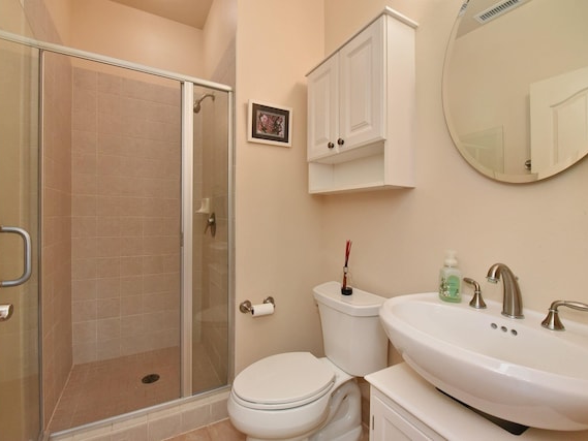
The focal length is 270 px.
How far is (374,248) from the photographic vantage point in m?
1.45

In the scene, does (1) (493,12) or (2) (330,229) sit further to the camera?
(2) (330,229)

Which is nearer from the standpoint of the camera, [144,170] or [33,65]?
[33,65]

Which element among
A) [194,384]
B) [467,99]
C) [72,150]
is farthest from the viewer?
[72,150]

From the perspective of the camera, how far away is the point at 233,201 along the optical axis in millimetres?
1564

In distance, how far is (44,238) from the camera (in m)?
1.40

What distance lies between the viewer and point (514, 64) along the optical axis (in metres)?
0.94

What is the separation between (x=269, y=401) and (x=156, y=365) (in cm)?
139

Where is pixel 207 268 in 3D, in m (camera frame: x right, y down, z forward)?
(-0.52, 0.29, 1.62)

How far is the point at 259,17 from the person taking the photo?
62.5 inches

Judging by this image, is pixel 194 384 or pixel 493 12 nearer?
pixel 493 12

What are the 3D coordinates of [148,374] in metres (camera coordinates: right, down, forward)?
(-1.03, 1.08, 1.88)

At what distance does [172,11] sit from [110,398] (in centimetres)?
293

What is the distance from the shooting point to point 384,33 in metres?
1.16

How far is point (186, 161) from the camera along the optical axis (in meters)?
1.52

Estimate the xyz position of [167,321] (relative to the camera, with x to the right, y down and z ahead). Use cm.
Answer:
(-107, 86, 226)

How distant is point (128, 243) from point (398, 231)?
2033 millimetres

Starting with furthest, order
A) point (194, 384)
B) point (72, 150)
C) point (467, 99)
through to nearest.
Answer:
point (72, 150) → point (194, 384) → point (467, 99)

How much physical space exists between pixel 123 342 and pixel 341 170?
2.15 m

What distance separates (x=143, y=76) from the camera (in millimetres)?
2195

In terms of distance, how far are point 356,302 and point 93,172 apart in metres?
2.11

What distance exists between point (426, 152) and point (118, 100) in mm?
2272

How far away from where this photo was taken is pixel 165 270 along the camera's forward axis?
2.27 metres
